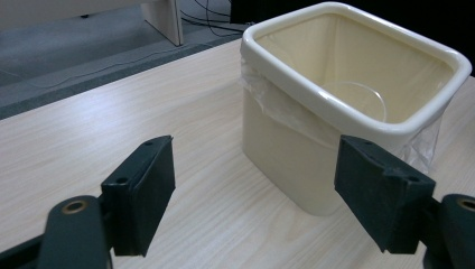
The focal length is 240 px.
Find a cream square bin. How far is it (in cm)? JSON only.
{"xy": [345, 75], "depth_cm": 30.9}
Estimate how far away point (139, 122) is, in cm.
34.4
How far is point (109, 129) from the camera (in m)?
0.33
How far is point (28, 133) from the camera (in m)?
0.32
